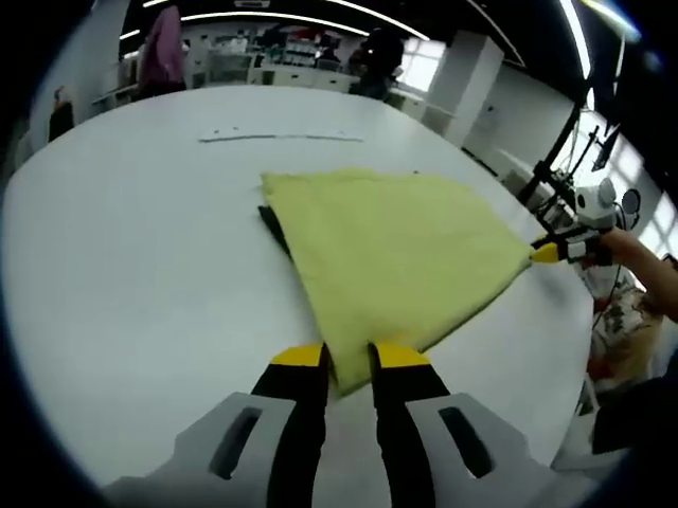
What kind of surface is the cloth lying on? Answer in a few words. A smooth white tabletop
From the spot located at (272, 224), how far is the yellow-green garment located at (392, 249), in cm? 10.4 centimeters
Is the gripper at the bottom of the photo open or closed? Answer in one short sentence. The gripper is partly open, with a gap between its yellow-tipped fingers.
From the spot at pixel (300, 110), how far is the spot at pixel (461, 249), in cm? 47.0 centimeters
Estimate how far from the lens the yellow-green garment located at (392, 249) is. Give it in cm. 19.1 centimeters
What's the range from the camera to the spot located at (272, 224), in cm? 18.3 centimeters
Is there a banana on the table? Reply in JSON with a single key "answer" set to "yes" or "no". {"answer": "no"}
